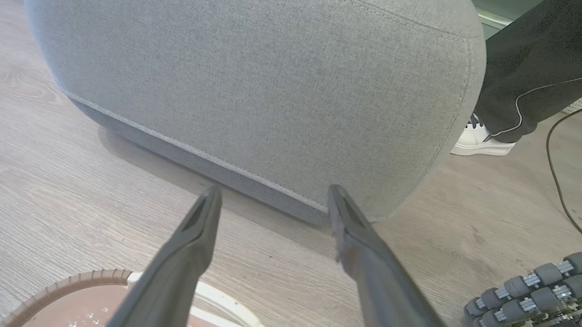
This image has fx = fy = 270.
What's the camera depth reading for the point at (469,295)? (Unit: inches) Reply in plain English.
Roughly 17.1 inches.
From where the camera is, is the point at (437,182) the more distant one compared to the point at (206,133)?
Yes
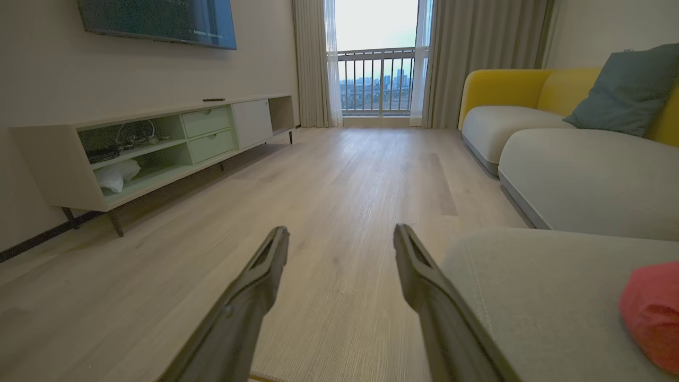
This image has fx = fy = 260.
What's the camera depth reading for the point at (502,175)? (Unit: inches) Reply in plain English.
Roughly 57.4 inches.
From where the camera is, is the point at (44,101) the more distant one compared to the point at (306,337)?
Yes
